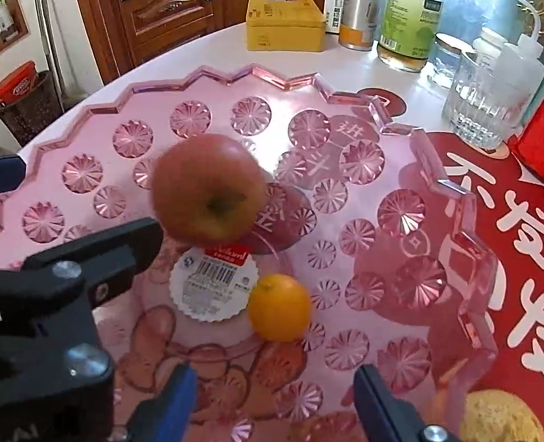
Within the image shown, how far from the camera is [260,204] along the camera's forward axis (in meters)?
0.184

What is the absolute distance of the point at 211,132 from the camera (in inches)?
8.72

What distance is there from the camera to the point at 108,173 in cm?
20.0

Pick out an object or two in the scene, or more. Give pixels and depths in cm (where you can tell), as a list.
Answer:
- red apple (211, 187): 16.4 cm
- rough yellow fruit (503, 425): 8.7 cm
- squeeze bottle (519, 66)
- pink cut-glass fruit bowl (104, 145)
- small orange fruit (280, 307): 14.8 cm

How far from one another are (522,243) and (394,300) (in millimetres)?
169

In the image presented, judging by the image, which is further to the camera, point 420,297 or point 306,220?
point 306,220

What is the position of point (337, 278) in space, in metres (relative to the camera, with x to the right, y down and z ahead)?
(0.036, 0.031, 0.175)

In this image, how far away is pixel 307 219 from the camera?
20.4 centimetres

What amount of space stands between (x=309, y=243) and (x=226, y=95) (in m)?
0.120

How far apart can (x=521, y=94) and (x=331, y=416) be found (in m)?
0.344

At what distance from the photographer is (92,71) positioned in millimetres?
1007

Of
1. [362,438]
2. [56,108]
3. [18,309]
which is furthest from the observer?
[56,108]

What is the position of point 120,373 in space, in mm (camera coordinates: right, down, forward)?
(-87, 82, 153)

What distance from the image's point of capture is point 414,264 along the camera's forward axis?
0.483ft

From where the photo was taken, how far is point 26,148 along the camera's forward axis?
0.292m

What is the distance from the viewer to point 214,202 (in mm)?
167

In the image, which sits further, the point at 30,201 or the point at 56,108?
the point at 56,108

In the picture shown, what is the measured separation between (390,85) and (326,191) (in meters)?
0.232
